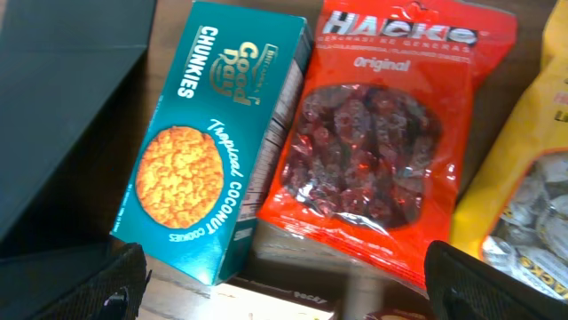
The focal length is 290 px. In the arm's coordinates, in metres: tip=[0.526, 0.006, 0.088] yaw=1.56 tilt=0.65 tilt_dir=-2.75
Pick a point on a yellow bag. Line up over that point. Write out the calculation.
Yellow bag: at (509, 228)
Spot straight below the gripper: (317, 240)
Gap right in the picture: about 0.093 m
Gap up in the picture: about 0.009 m
Picture right, in the arm's axes = (cos(yaw), sin(yaw)) = (cos(1.56), sin(1.56)) = (0.011, 1.000)
Picture up, in the arm's axes = (-sin(yaw), cos(yaw)) = (-1.000, 0.011)
Move = gap right * picture right + gap up * picture up = 0.093 * (0.011, 1.000) + 0.009 * (-1.000, 0.011) = (-0.008, 0.093) m
Goal = tip + move = (0.526, 0.006) + (-0.008, 0.093) = (0.518, 0.099) m
Distance to move = sqrt((-0.008)^2 + 0.093^2) = 0.093 m
Lined up already (within 0.02 m)? 0.093 >= 0.02, so no
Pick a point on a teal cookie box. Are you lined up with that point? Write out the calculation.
Teal cookie box: at (229, 97)
Spot straight below the gripper: (317, 240)
Gap right in the picture: about -0.048 m
Gap up in the picture: about 0.082 m
Picture right, in the arm's axes = (cos(yaw), sin(yaw)) = (cos(1.56), sin(1.56)) = (0.011, 1.000)
Picture up, in the arm's axes = (-sin(yaw), cos(yaw)) = (-1.000, 0.011)
Move = gap right * picture right + gap up * picture up = -0.048 * (0.011, 1.000) + 0.082 * (-1.000, 0.011) = (-0.083, -0.047) m
Goal = tip + move = (0.526, 0.006) + (-0.083, -0.047) = (0.443, -0.041) m
Distance to move = sqrt((-0.083)^2 + (-0.047)^2) = 0.095 m
Lined up (within 0.02 m)? 0.095 >= 0.02, so no
